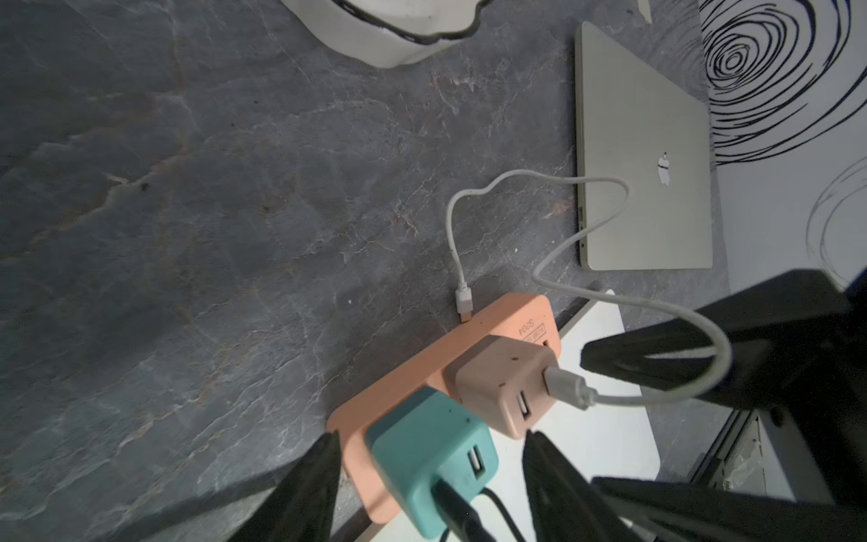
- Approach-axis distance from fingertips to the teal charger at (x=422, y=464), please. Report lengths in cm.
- 0.7 cm.
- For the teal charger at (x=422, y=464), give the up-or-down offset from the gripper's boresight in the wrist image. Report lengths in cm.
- Down 2.0 cm.
